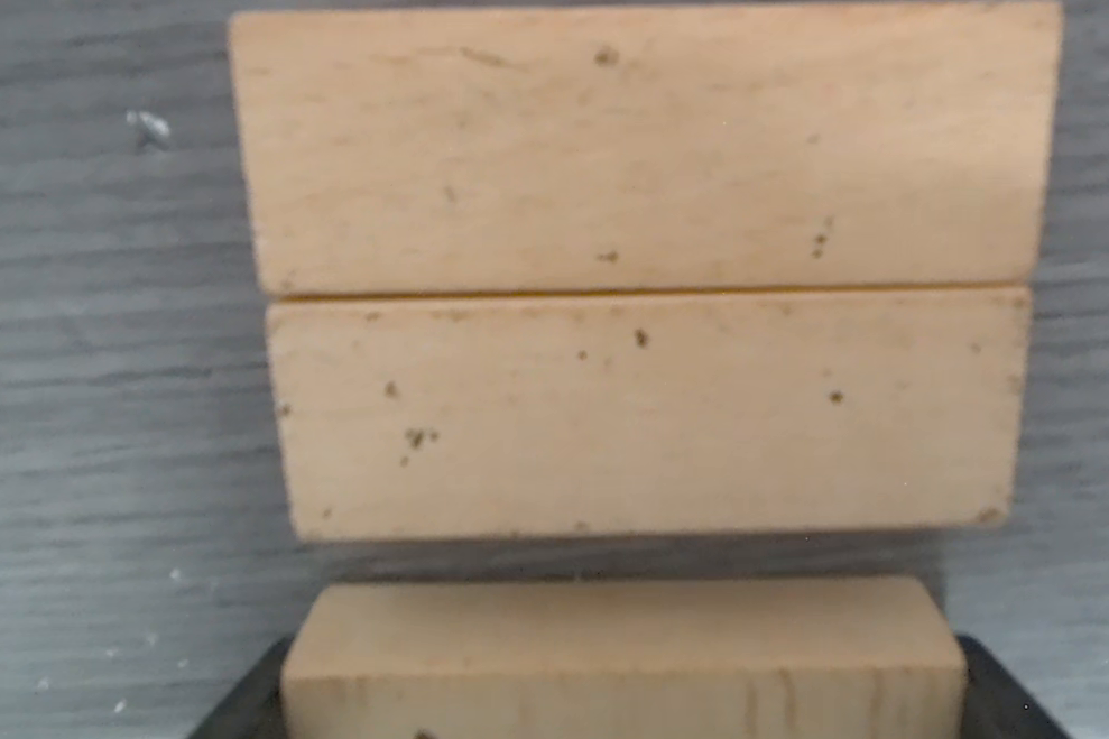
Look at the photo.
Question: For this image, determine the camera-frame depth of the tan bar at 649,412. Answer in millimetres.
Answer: 75 millimetres

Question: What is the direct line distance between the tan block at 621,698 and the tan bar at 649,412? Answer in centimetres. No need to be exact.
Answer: 3 centimetres

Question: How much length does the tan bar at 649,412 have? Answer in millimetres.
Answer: 74 millimetres

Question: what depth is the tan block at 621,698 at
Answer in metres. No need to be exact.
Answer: 0.08 metres

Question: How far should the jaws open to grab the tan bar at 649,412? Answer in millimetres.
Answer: 24 millimetres

